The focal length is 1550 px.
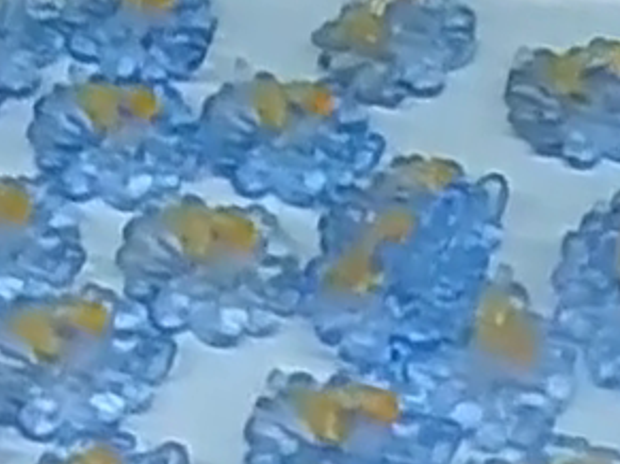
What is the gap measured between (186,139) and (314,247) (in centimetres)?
3.8

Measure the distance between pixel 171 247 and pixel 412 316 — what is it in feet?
0.165

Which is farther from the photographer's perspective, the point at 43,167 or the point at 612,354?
the point at 43,167

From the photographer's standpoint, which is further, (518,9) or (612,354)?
(518,9)

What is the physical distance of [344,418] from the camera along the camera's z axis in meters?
0.287

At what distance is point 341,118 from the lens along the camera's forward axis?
325mm

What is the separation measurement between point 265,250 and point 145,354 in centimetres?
3.2

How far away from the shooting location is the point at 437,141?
323 millimetres

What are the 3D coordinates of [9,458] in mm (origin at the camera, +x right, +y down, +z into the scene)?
(-55, 41, 287)

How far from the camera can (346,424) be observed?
28.7 cm

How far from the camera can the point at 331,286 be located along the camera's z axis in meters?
0.293

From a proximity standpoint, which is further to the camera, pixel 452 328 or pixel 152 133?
pixel 152 133

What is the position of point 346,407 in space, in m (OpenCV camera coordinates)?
(0.007, 0.033, 0.288)

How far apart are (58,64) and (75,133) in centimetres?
2.2

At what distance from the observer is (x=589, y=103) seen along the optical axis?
32.5 cm

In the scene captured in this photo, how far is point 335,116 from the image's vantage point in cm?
32.6

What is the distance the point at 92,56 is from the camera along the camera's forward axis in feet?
1.114

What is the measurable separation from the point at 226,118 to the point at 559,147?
7.0 centimetres

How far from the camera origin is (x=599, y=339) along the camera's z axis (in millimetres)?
296

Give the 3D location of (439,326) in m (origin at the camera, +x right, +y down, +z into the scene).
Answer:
(0.025, 0.018, 0.295)

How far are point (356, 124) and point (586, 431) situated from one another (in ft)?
0.272
